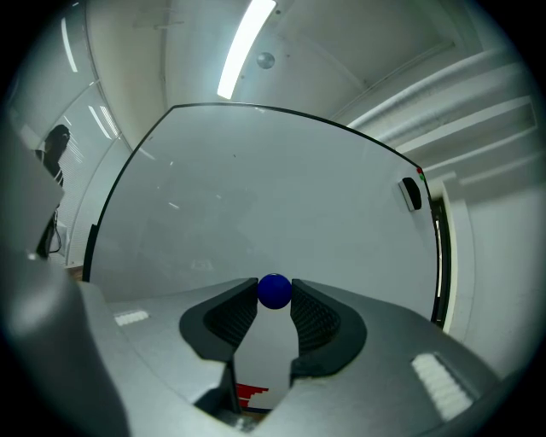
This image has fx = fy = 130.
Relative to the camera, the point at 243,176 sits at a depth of 30.2 cm.
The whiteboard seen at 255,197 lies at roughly 28.7 cm from the camera.
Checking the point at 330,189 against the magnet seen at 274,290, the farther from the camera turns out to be the point at 330,189.
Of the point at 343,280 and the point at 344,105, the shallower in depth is the point at 343,280.
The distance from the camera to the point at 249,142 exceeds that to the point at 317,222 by 5.8 cm.
